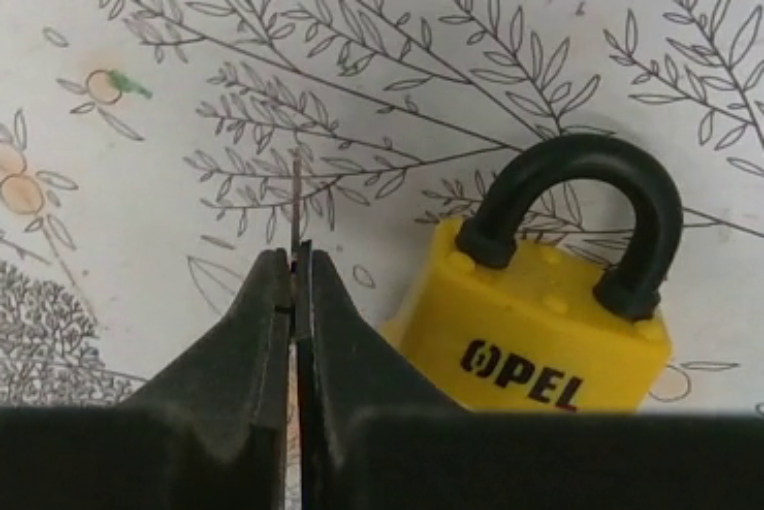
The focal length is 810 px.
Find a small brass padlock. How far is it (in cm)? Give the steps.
Position in the image: (517, 327)
Endpoints: (429, 260), (659, 283)
Span in pixels = √((659 - 429)² + (283 - 260)²) = 231 px
Real span ≈ 3.9 cm
Depth = focal length × real span / span in pixels = 810 × 3.9 / 231 = 13.7 cm
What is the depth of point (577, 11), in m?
0.136
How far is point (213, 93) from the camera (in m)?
0.167
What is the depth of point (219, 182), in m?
0.177
